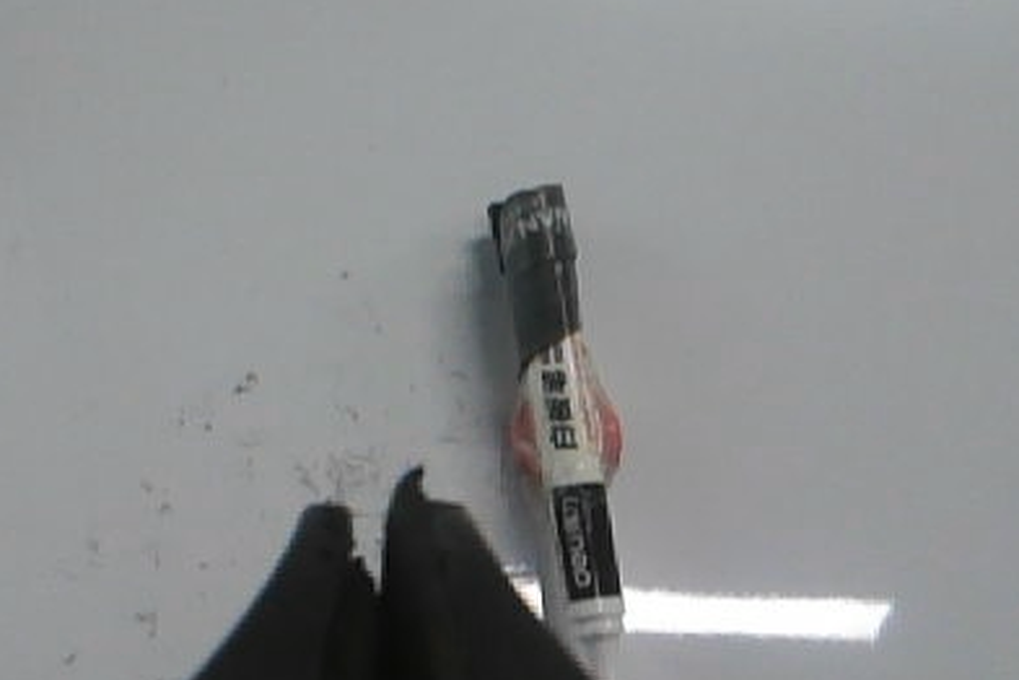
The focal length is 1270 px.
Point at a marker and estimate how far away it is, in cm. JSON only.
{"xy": [563, 426], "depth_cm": 32.6}
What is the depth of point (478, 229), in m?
0.368
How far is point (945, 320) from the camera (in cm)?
36.4
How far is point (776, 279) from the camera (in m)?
0.367
